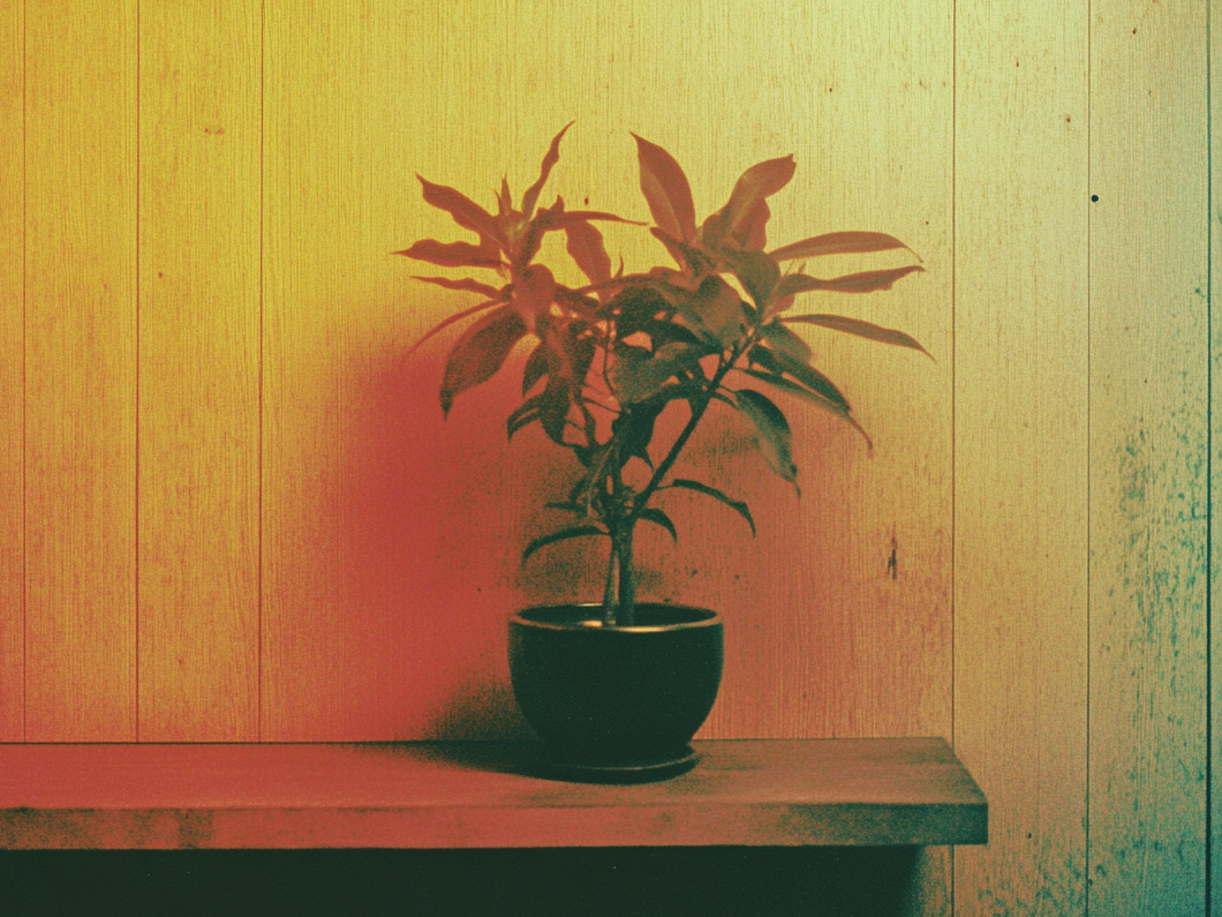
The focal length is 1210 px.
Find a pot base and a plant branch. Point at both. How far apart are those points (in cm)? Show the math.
Pot base: at (613, 769), depth ≈ 84.7 cm
Plant branch: at (692, 423), depth ≈ 86.3 cm
Offset across the image ≈ 24.9 cm
Depth offset = 86.3 − 84.7 = 1.6 cm
Total distance = √(offset across the image² + depth offset²) = √(24.9² + 1.6²) = 25.0 cm
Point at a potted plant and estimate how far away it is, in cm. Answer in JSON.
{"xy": [613, 410], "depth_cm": 89.2}
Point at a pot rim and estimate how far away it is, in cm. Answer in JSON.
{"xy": [617, 629], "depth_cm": 82.3}
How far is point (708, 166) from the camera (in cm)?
98.8
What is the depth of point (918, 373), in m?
0.997
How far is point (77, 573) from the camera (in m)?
0.977
